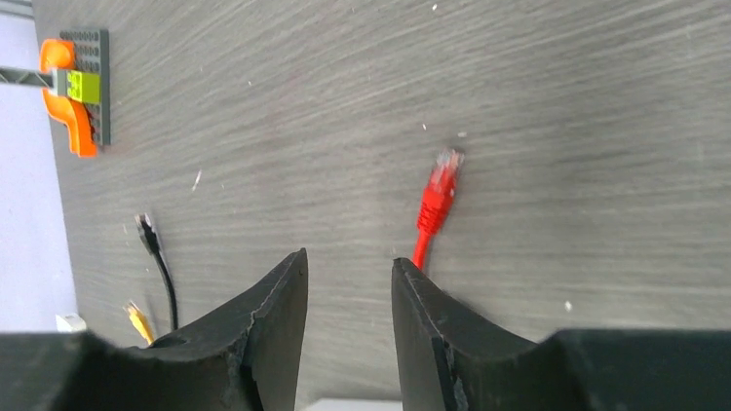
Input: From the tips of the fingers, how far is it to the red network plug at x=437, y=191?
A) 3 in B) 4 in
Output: A)
